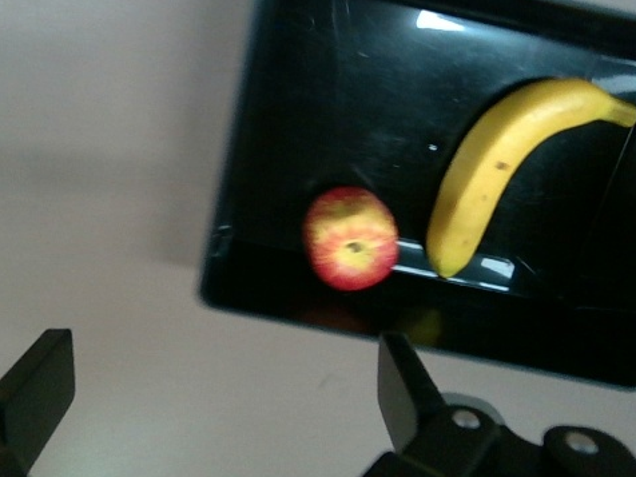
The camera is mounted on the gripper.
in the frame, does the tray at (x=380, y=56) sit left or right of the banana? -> Left.
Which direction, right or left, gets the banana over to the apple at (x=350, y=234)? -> Left.
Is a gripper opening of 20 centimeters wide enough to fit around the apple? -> Yes.
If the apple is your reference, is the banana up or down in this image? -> Up.
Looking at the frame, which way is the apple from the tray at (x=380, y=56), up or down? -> Down.
